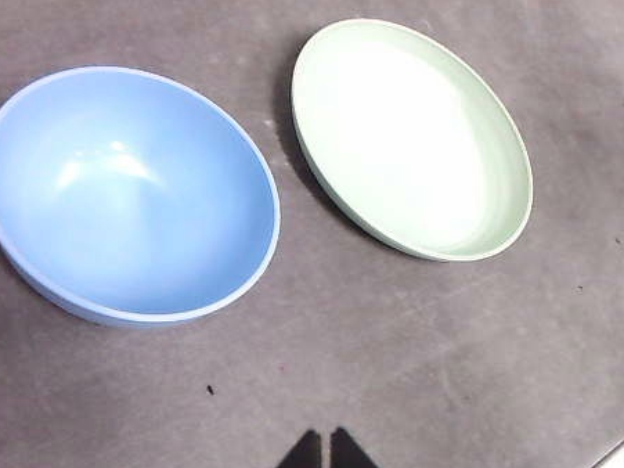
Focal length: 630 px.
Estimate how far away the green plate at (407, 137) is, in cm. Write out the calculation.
True size ≈ 20.0 cm
Edge pixels: (309, 40), (511, 243)
Size in the image = √((511 − 309)² + (243 − 40)²) = 286 px
Depth = focal length × true size ÷ size in the image = 630 × 20.0 ÷ 286 = 44.1 cm
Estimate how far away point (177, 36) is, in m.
0.41
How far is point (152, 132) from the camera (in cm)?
34.0
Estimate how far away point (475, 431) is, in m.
0.40
